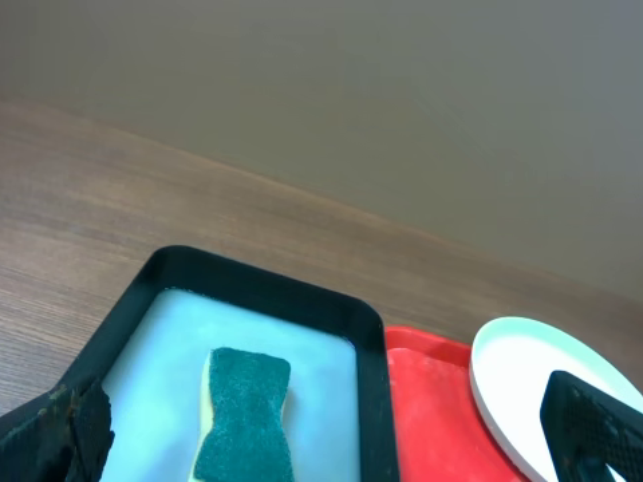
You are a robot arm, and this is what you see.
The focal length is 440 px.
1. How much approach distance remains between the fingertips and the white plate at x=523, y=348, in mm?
Around 258 millimeters forward.
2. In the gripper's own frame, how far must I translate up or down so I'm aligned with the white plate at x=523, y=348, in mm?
Move 203 millimeters down.
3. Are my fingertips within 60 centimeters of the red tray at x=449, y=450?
Yes
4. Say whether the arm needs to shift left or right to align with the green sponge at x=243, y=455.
For the green sponge at x=243, y=455, it's left.
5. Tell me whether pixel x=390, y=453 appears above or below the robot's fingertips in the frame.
Pixel x=390, y=453 appears below the robot's fingertips in the frame.
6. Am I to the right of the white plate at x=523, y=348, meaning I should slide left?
No
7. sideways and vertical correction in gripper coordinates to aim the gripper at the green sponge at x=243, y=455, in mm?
Go 43 millimeters left and 128 millimeters down.
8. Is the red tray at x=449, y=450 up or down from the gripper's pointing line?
The gripper should go down.
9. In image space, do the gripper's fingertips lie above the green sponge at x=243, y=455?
Yes.
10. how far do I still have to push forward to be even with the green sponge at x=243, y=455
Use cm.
I'd say 8.3 centimeters.
